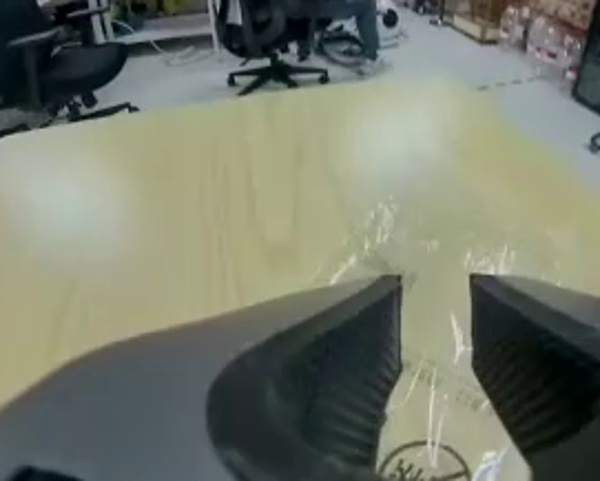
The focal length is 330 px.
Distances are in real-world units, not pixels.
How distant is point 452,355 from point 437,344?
0.034 feet

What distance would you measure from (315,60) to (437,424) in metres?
2.48

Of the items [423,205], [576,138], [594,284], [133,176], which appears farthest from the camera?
[576,138]

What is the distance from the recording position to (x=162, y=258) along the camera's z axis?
9.78 inches

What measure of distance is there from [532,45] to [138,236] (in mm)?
2926

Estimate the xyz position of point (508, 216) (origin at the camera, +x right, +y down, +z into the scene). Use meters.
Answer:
(0.153, -0.010, 0.222)

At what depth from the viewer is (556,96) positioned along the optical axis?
1654 millimetres

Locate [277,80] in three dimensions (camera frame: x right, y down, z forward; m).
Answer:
(-0.175, -0.910, 1.880)

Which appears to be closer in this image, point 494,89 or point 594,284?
point 594,284

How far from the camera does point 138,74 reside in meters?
2.37

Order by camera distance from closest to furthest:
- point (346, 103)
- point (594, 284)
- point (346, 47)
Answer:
point (594, 284)
point (346, 103)
point (346, 47)

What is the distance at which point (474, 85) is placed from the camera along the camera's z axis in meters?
1.84

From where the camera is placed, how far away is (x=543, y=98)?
1649mm

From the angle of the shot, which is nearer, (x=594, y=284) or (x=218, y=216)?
(x=594, y=284)

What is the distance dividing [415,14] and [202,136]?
4.14m

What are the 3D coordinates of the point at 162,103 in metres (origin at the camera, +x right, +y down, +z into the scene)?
(-0.881, -0.768, 2.011)

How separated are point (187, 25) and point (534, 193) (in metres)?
3.20

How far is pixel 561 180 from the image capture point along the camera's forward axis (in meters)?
0.23

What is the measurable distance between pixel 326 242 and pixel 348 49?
7.806 feet

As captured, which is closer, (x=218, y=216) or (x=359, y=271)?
(x=359, y=271)

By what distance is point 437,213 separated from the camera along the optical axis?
0.24 metres

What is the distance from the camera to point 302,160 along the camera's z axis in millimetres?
301

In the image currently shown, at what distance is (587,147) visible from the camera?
50.08 inches
